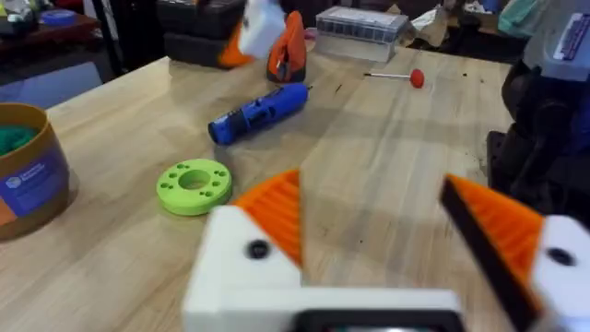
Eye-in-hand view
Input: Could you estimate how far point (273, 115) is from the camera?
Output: Around 54.0 cm
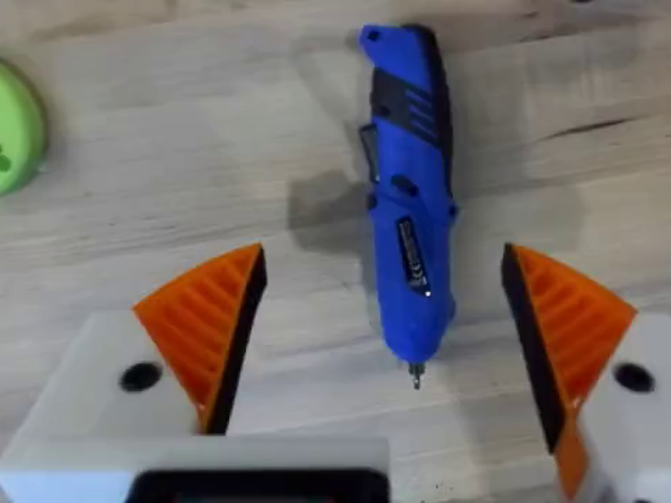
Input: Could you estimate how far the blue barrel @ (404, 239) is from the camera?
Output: Around 29.5 cm
